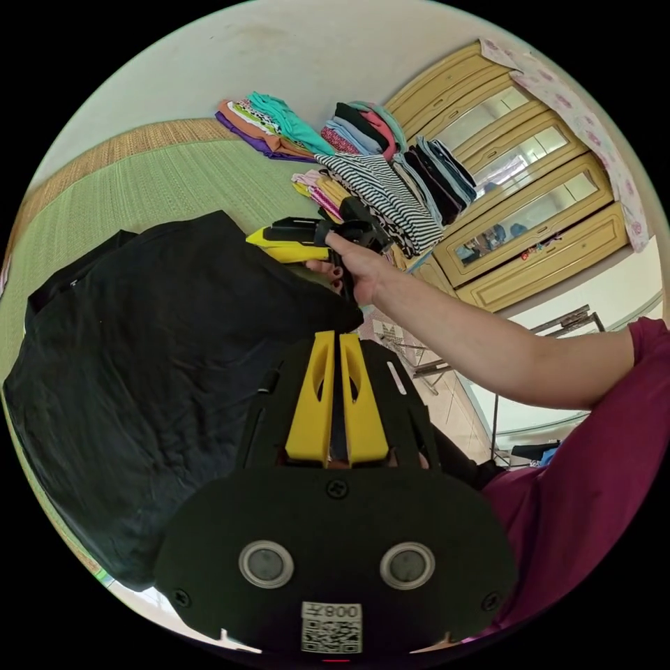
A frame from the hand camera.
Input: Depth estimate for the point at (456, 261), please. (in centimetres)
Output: approximately 213.6 centimetres
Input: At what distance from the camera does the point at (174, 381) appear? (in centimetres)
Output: approximately 30.2 centimetres
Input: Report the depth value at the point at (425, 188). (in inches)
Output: approximately 44.2 inches
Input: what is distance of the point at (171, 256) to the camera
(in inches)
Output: approximately 12.5 inches
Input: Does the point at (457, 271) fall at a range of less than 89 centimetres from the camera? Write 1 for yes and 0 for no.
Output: 0
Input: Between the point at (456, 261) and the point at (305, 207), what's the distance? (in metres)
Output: approximately 2.255 metres
